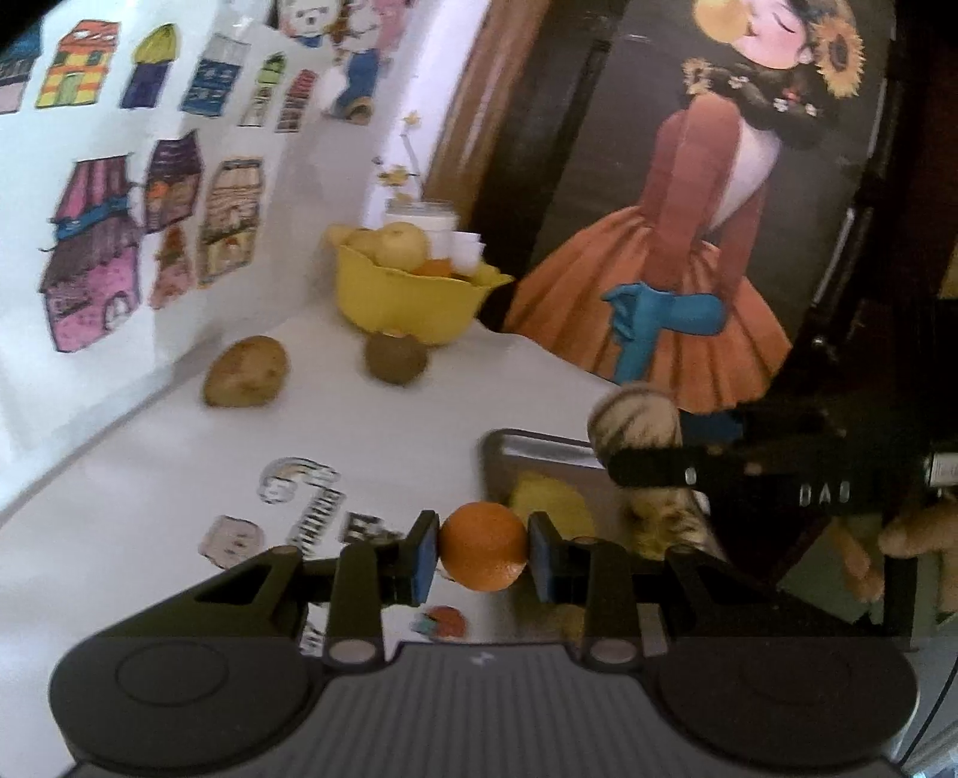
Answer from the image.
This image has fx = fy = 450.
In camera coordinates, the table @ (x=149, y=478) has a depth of 219 mm.
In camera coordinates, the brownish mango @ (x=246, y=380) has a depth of 292 mm.
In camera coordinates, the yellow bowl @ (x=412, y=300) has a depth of 429 mm.
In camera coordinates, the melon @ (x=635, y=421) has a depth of 191 mm.
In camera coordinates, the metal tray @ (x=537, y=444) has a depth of 388 mm.
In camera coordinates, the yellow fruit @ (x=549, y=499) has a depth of 266 mm.
